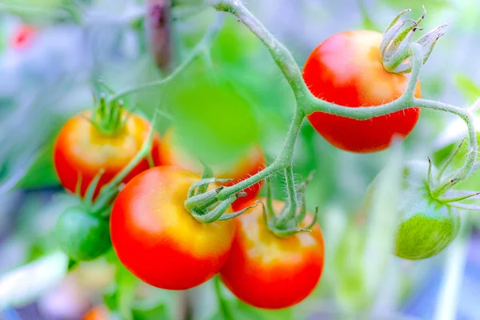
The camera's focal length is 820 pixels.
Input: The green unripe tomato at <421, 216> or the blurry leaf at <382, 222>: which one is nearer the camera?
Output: The blurry leaf
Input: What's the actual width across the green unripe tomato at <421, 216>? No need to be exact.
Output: 1 inch
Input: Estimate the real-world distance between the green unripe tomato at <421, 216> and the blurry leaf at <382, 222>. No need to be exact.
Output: 2 inches
